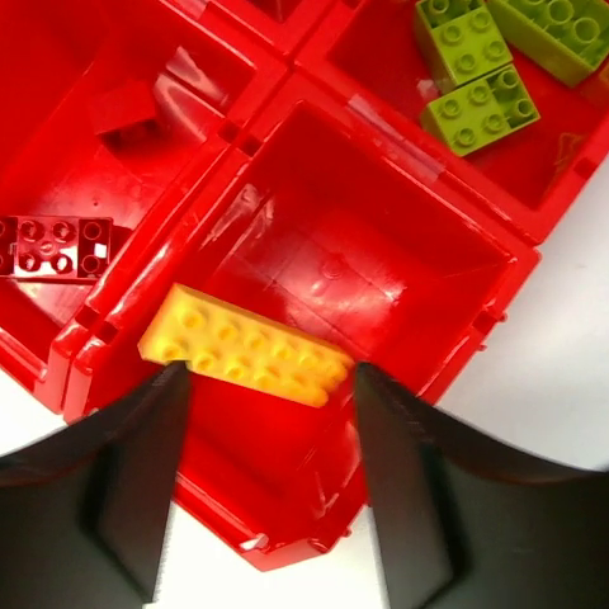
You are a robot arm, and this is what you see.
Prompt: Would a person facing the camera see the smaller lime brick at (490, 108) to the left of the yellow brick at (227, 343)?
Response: yes

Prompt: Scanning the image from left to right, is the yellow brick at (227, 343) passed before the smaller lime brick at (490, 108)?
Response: yes

